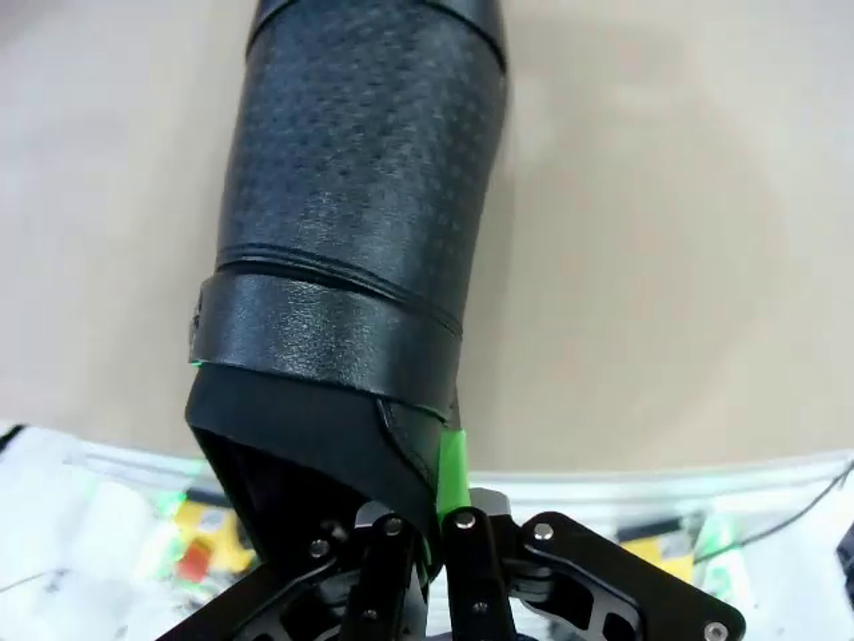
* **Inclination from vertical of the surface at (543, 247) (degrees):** 90
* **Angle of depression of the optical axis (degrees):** 61
